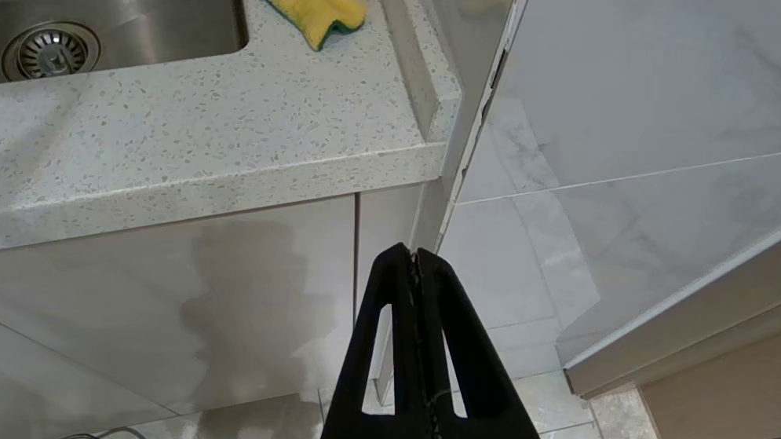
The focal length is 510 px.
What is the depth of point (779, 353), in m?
0.799
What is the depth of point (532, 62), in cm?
26.4
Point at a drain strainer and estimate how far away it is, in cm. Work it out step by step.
Location: (56, 49)
Endpoints: (3, 54), (98, 44)
Span in the image = √((98 - 3)² + (54 - 44)²) = 96 px
True span ≈ 11.3 cm
Distance = focal length × true span / span in the image = 510 × 11.3 / 96 = 60.0 cm
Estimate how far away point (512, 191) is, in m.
0.392
